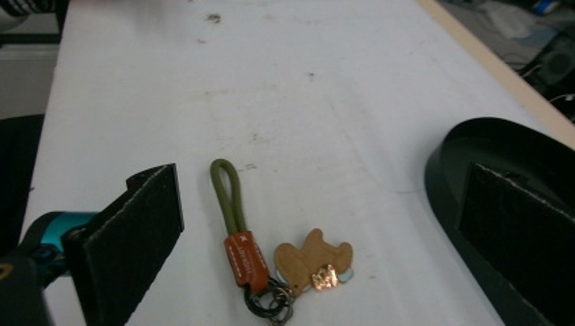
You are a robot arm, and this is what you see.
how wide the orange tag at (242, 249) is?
around 2.0cm
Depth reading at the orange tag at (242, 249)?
around 19.5cm
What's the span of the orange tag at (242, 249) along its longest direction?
around 4.0cm
